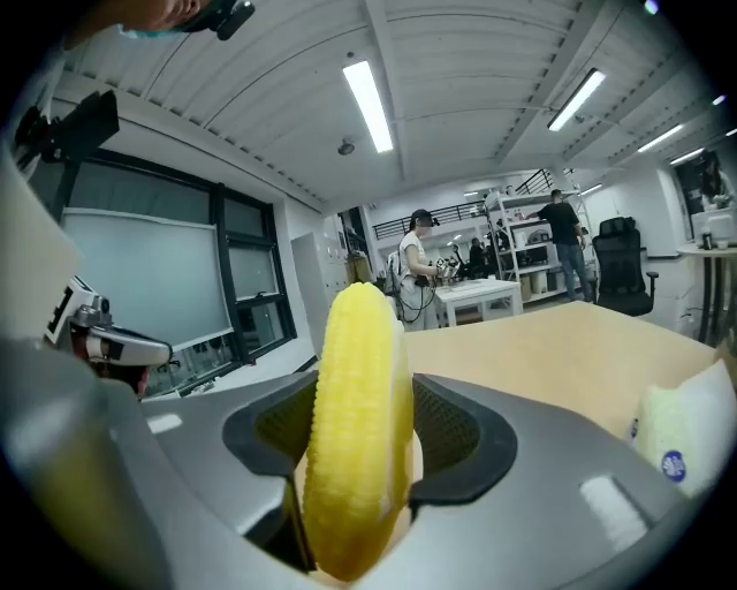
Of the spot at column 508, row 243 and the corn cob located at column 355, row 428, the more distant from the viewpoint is the spot at column 508, row 243.
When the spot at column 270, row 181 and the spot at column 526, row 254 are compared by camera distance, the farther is the spot at column 526, row 254.
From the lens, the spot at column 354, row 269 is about 3.8 metres away.
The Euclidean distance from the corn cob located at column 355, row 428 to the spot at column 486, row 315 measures 2.1 metres.
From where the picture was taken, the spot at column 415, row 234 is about 1.6 metres away.
